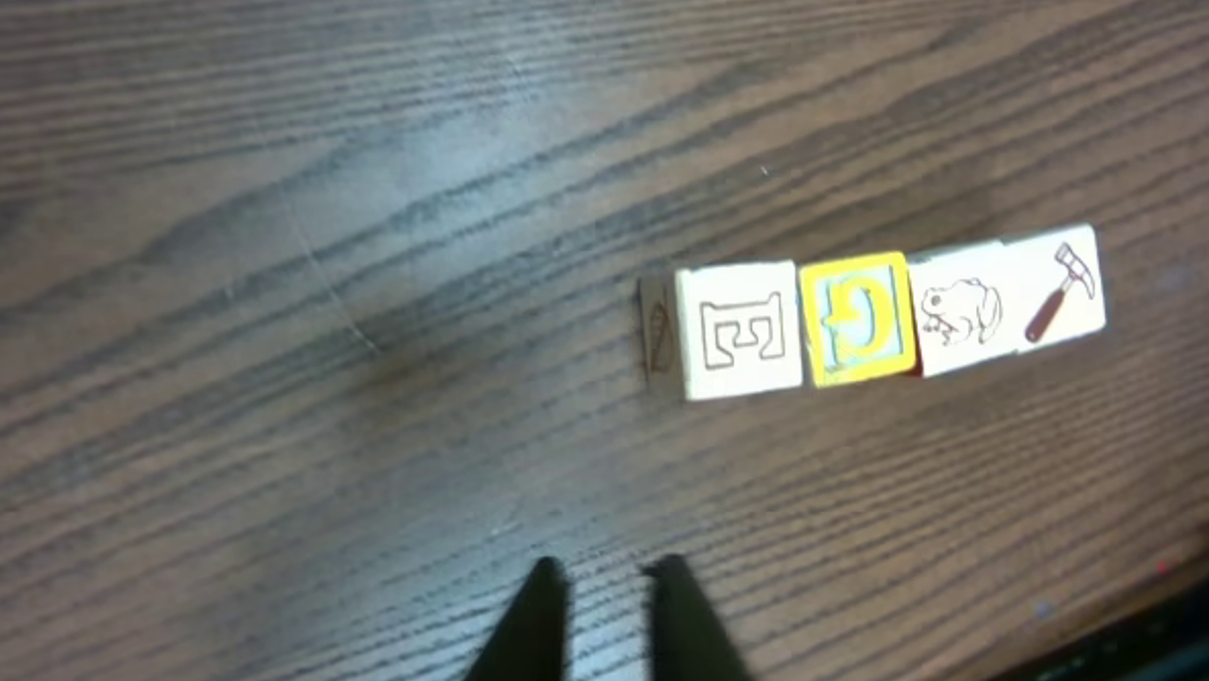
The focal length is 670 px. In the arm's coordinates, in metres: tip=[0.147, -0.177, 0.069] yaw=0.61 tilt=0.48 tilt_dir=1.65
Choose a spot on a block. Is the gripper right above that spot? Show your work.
Block: at (855, 294)
Spot straight below the gripper: (515, 474)
Offset right in the picture ≈ 0.076 m
Offset up in the picture ≈ 0.047 m
Picture right, in the arm's axes = (cos(yaw), sin(yaw)) = (cos(0.61), sin(0.61)) = (0.820, 0.573)
Picture up, in the arm's axes = (-sin(yaw), cos(yaw)) = (-0.573, 0.820)
Move = offset right × picture right + offset up × picture up = 0.076 × (0.820, 0.573) + 0.047 × (-0.573, 0.820) = (0.035, 0.082) m
New position = tip + move = (0.147, -0.177) + (0.035, 0.082) = (0.182, -0.095) m
Length of the move = √(0.035² + 0.082²) = 0.089 m
Lined up (within 0.02 m)? 0.089 ≥ 0.02, so no
